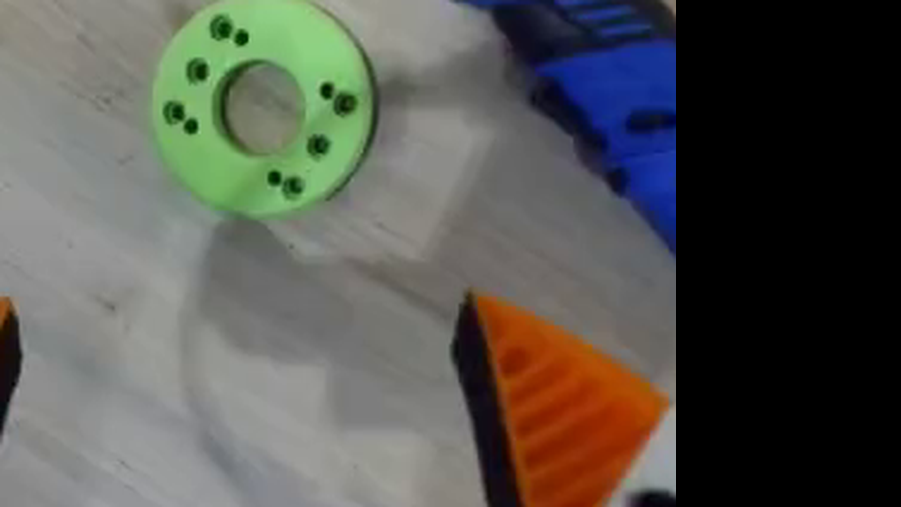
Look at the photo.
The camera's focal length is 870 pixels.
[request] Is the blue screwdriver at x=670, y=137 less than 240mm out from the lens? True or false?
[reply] false
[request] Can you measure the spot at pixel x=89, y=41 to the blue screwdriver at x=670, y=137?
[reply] 232mm
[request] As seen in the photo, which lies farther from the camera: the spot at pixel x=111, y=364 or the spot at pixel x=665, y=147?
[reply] the spot at pixel x=111, y=364
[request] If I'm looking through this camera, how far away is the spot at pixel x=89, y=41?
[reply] 370mm
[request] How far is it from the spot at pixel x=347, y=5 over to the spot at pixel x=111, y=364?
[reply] 189mm
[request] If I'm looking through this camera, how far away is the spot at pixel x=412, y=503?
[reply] 395mm
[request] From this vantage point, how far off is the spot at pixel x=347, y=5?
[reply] 361mm
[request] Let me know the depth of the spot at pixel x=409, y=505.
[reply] 396mm
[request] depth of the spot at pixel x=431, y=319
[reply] 381mm
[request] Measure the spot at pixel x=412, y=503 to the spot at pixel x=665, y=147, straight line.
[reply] 183mm
